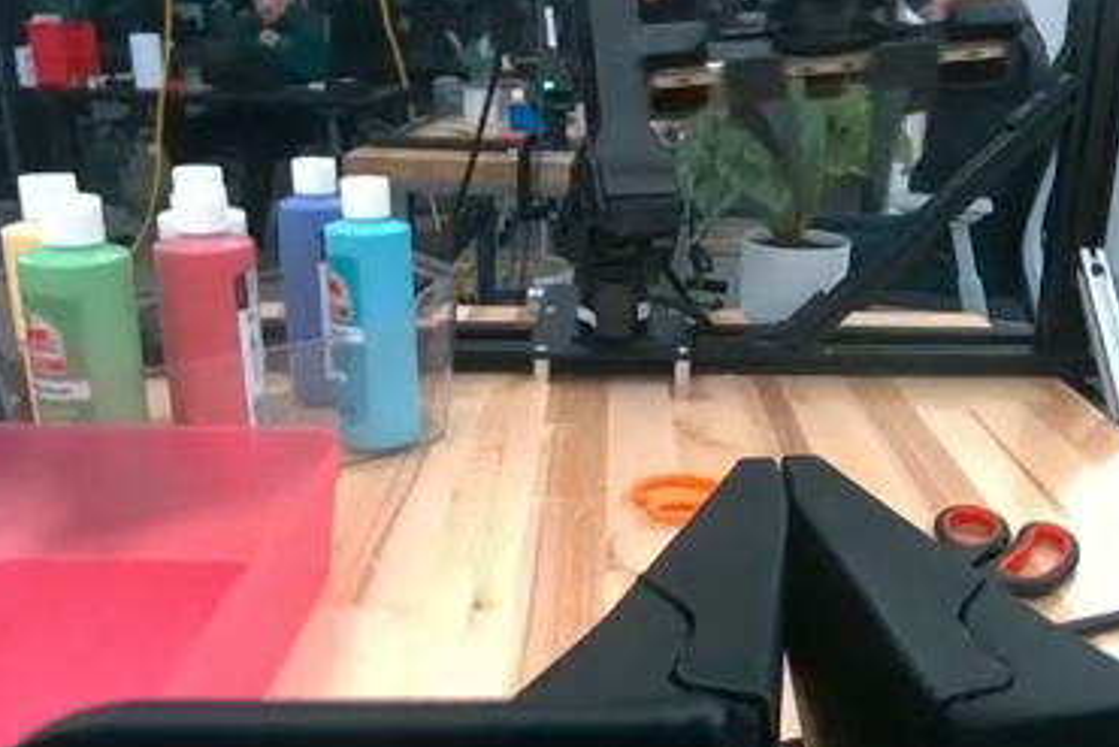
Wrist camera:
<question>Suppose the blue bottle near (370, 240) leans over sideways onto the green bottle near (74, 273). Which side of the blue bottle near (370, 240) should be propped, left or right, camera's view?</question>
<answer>left</answer>
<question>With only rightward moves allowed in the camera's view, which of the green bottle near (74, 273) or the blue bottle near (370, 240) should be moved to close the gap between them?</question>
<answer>the green bottle</answer>
